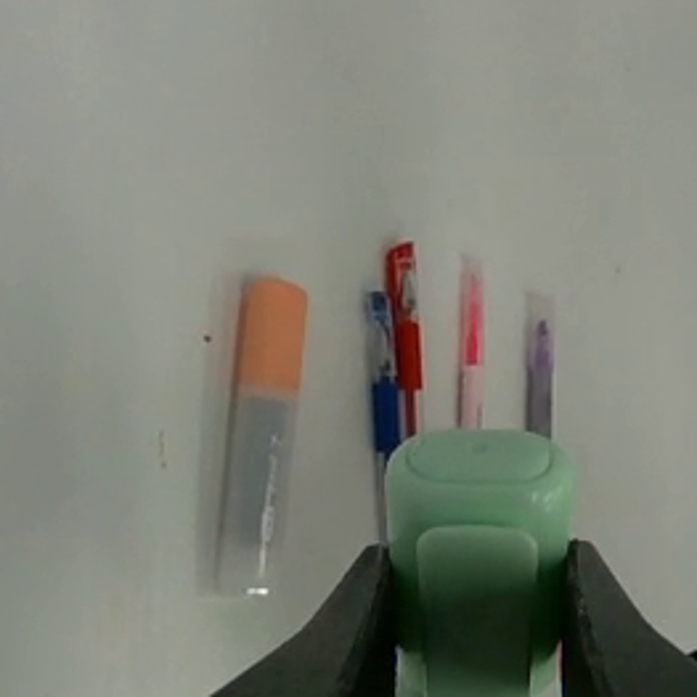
<question>Suppose the mint green pen cap at (481, 499) and the orange cap at (274, 306) traded spots. Would the mint green pen cap at (481, 499) then be farther from the camera than the orange cap at (274, 306)?</question>
<answer>Yes</answer>
<question>If the box drawn around the mint green pen cap at (481, 499) is expanded until it covers the orange cap at (274, 306) too, which vertical edge of the box stays where it was, the left or right one?</question>
<answer>Right</answer>
<question>If the gripper always grabs whichever remaining object is closest to the camera, would it grab the orange cap at (274, 306) earlier than the mint green pen cap at (481, 499)?</question>
<answer>No</answer>
<question>To shift a zoomed-in viewing window from the orange cap at (274, 306) over to the mint green pen cap at (481, 499), would the window move left or right?</question>
<answer>Right</answer>
